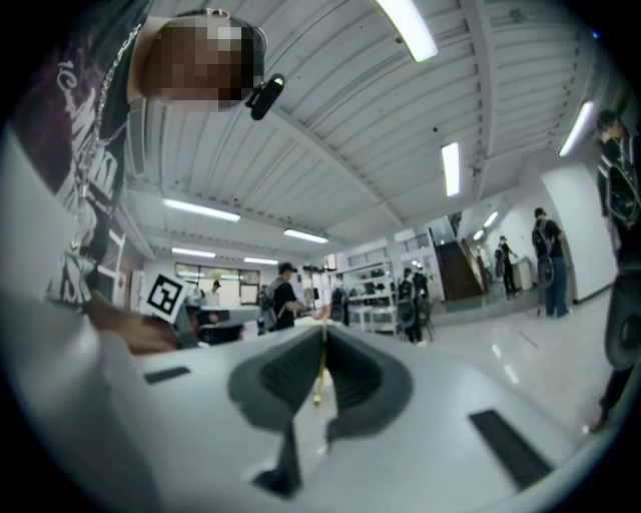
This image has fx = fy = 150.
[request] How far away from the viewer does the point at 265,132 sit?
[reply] 1388 millimetres or so.
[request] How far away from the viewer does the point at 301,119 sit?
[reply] 1303 millimetres or so.
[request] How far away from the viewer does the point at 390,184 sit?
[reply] 2488 millimetres or so.
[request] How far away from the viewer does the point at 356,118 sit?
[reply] 1325 millimetres or so.
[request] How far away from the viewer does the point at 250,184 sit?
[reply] 2167 millimetres or so.
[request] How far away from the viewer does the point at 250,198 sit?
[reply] 2472 millimetres or so.
